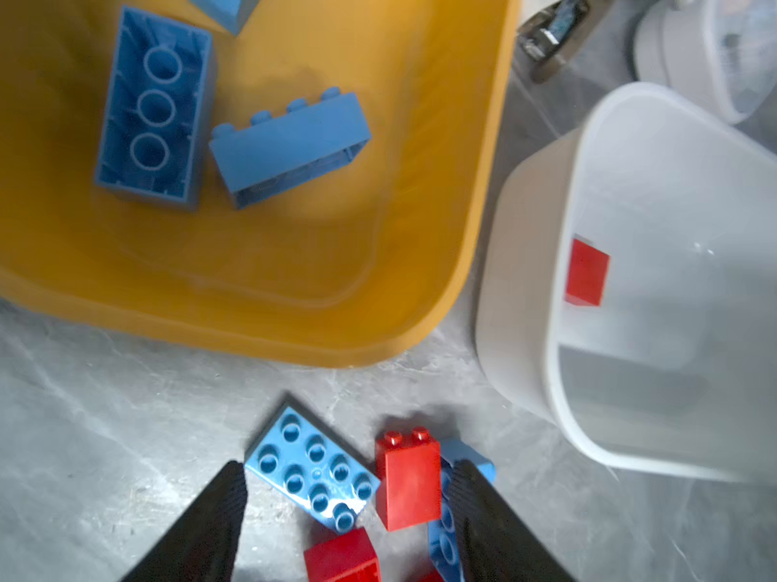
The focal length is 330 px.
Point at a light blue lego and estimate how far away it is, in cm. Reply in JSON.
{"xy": [287, 150], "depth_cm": 13.4}
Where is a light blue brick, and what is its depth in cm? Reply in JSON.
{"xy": [297, 459], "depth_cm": 15.8}
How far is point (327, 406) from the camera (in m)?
0.17
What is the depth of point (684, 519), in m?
0.26
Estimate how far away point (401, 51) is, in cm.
17.8
